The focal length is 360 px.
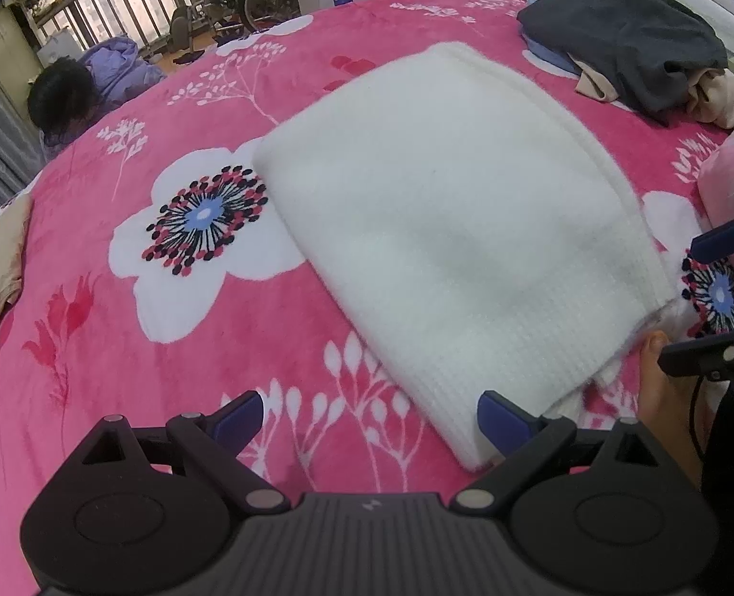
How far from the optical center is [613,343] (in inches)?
6.28

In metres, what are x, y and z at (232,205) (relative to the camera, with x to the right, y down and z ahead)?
(-0.120, -0.083, 0.296)

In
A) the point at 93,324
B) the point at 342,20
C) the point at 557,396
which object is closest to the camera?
the point at 557,396

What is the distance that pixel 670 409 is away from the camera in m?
0.179

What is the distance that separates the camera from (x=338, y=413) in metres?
0.203

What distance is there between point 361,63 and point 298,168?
0.273 metres

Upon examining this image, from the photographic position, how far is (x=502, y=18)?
0.491 m

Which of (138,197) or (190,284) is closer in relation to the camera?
(190,284)

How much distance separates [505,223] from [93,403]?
12.89 inches

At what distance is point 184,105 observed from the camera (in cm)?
41.5

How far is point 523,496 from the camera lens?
5.6cm

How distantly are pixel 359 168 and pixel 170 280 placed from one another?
0.583ft

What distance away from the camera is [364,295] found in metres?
0.214

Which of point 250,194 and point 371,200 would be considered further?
point 250,194

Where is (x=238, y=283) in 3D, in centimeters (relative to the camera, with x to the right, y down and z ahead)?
(-9.5, -1.1, 25.4)

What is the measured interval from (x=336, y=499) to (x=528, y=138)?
0.229 m

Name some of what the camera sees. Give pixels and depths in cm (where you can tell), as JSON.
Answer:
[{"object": "beige cloth", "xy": [5, 262]}, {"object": "white knitted sweater", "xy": [454, 224], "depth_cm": 20.0}, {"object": "pink floral blanket", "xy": [143, 367], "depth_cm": 23.1}]

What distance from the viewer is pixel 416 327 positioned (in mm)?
198
